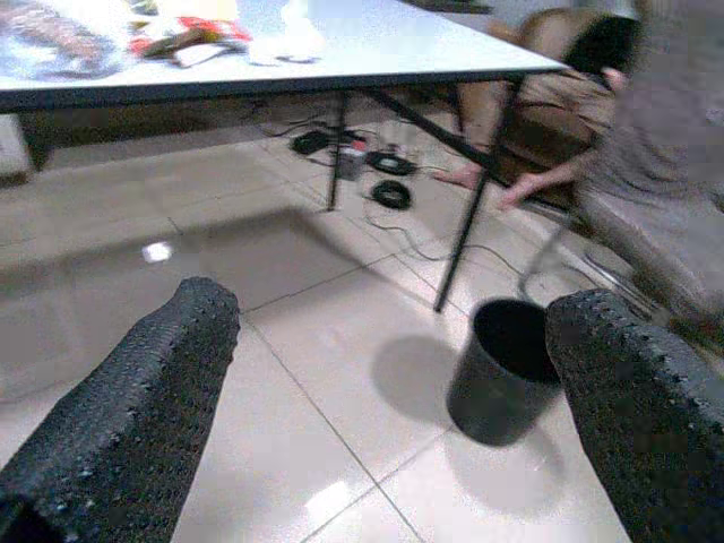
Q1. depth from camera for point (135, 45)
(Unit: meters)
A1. Its depth is about 0.486 m.

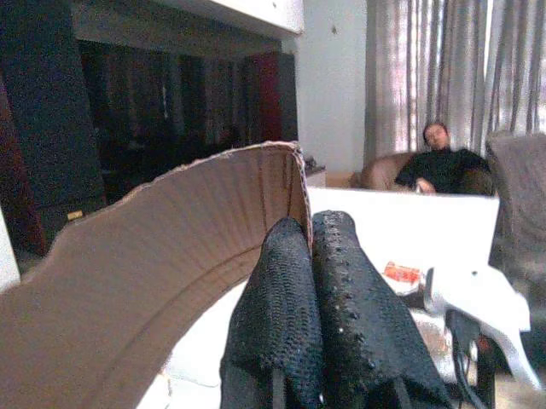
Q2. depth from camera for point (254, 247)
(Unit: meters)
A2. Its depth is about 0.165 m.

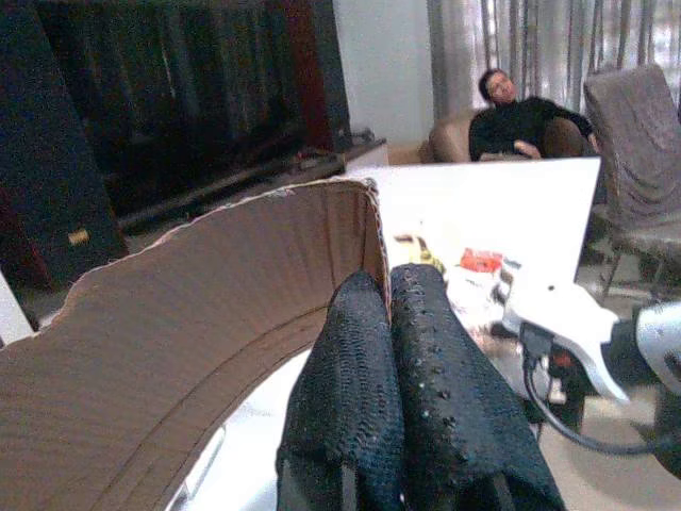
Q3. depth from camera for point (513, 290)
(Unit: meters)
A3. Its depth is about 0.318 m.

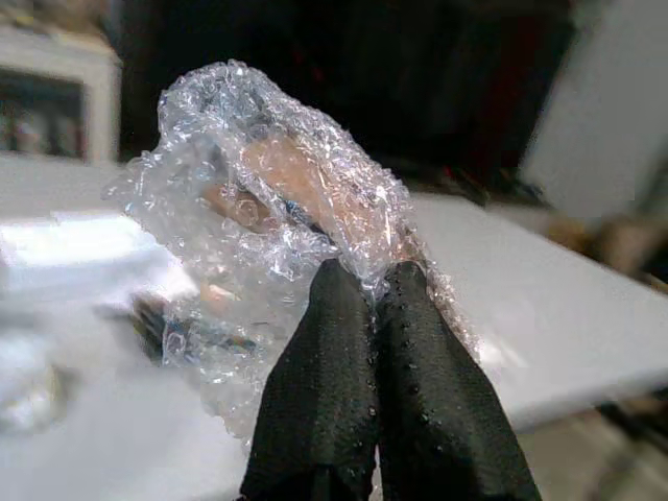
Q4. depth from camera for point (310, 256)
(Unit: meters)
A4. Its depth is about 0.106 m.

